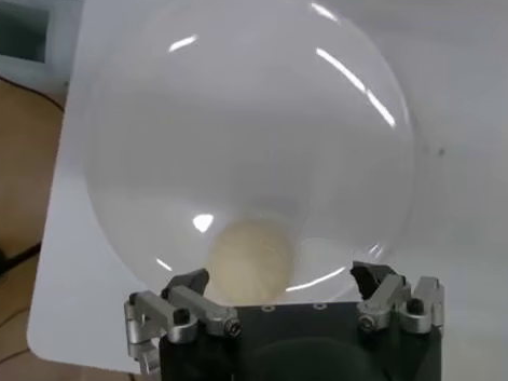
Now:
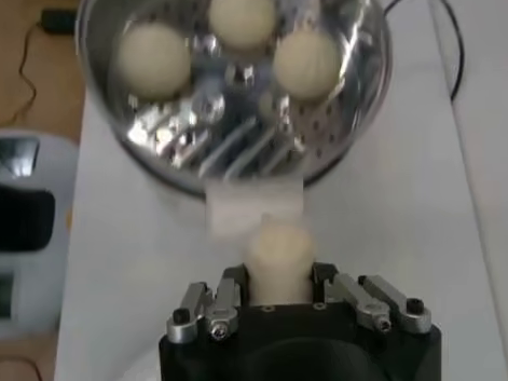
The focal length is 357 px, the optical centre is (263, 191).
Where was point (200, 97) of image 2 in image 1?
out of view
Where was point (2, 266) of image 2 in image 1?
[37, 0]
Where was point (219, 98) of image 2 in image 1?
out of view
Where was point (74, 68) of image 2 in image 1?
out of view
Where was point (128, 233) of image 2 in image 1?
out of view
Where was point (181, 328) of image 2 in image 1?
on the gripper
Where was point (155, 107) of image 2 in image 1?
out of view
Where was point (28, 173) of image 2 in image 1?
out of view
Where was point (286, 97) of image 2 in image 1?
out of view
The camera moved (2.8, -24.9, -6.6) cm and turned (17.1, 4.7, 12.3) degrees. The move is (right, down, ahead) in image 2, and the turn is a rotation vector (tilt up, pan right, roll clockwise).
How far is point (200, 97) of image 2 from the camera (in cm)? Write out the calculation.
Match in image 1: out of view, so can't triangulate
Depth by eye ≈ 38.8 cm
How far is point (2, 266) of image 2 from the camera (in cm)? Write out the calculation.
Match in image 1: (37, 0)
Lens distortion: small
With the camera's turn undone = (37, 0) rotated by (-17.1, -4.7, -12.3) degrees = (-8, 165)
Parallax in y = 165 − 266 = -101 px
Pixels from centre = 165 − 191 = -26 px
Depth = (focal length × move down − pixels from centre × move ahead) / parallax = (357 × (-24.9) − (-26) × (-6.6)) / (-101) = (-8889.3 − 171.6) / (-101) = -9060.9 / (-101) = 89.7 cm
